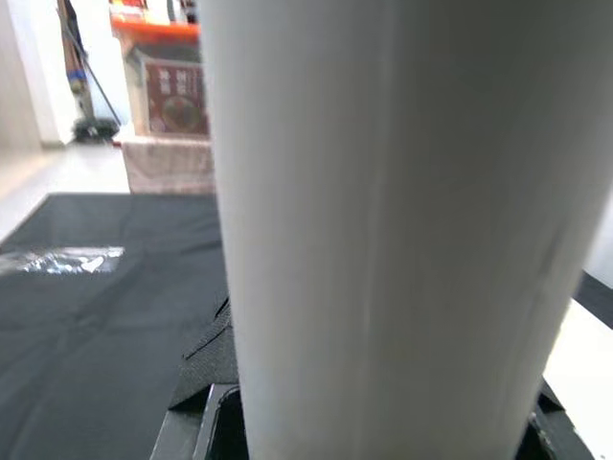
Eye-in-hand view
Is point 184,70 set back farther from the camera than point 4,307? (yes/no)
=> yes
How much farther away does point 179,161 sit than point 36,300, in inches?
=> 24.6
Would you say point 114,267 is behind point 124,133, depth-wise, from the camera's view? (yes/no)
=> no
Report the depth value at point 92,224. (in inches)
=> 22.6
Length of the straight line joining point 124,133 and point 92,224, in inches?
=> 22.1
